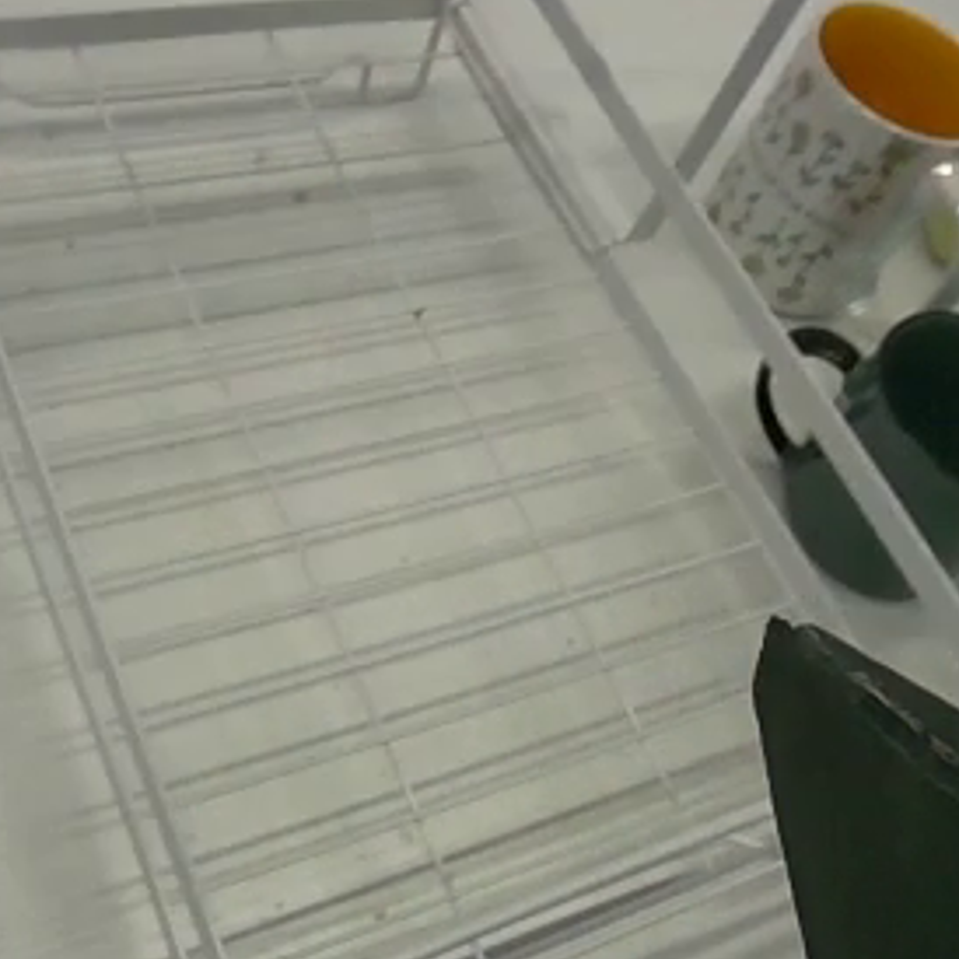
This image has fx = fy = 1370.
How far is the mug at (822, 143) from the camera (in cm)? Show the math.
Real size ≈ 8.0 cm
Edge pixels: (767, 102), (919, 215)
Size in pixels = √((919 − 767)² + (215 − 102)²) = 189 px
Distance from the camera = focal length × real size / size in pixels = 1370 × 8.0 / 189 = 58.0 cm
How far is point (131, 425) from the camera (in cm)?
51.6
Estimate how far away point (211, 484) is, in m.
0.51
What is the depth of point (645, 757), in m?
0.50
